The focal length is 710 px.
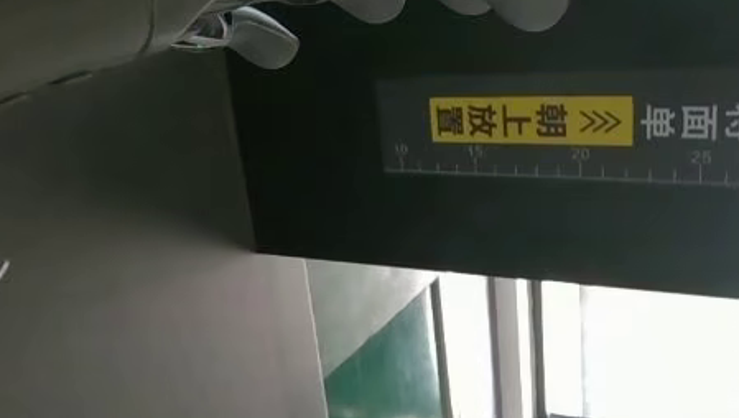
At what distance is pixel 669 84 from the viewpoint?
27.0cm

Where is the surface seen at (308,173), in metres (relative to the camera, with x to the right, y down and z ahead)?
(-0.031, -0.018, 0.370)

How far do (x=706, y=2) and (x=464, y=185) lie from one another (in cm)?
12.6

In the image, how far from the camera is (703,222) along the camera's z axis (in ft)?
0.91

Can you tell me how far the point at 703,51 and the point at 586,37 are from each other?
0.04m

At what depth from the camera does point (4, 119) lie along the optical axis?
263 mm

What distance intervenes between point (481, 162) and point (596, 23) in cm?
7.8

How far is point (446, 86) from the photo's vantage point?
317 mm

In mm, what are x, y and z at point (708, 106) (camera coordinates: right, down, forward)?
(129, -39, 265)

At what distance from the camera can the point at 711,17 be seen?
10.05 inches

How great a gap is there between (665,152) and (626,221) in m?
0.03

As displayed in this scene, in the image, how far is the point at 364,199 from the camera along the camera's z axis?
1.174 feet

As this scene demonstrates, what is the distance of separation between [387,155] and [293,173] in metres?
0.06

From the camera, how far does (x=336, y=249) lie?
37.6 centimetres

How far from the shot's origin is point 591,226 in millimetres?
302

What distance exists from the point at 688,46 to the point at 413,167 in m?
0.13

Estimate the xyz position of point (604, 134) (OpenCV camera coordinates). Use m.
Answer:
(0.097, -0.031, 0.288)

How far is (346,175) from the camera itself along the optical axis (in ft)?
1.18
